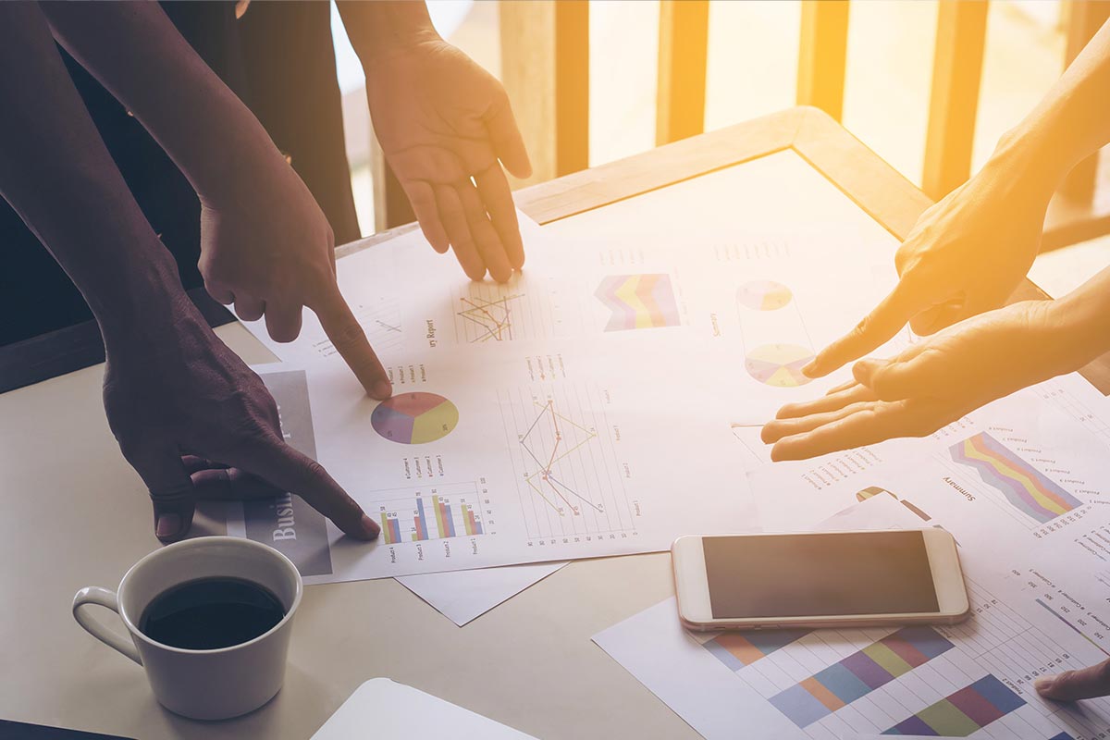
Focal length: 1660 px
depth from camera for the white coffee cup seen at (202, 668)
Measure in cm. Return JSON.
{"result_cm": 74.8}
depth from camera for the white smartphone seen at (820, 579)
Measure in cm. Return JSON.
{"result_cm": 82.9}
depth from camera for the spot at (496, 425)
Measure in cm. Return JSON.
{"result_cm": 93.7}
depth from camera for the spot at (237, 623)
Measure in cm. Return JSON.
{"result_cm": 77.2}
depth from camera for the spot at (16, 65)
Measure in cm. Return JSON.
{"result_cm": 84.0}
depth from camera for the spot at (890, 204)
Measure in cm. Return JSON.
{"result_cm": 112.5}
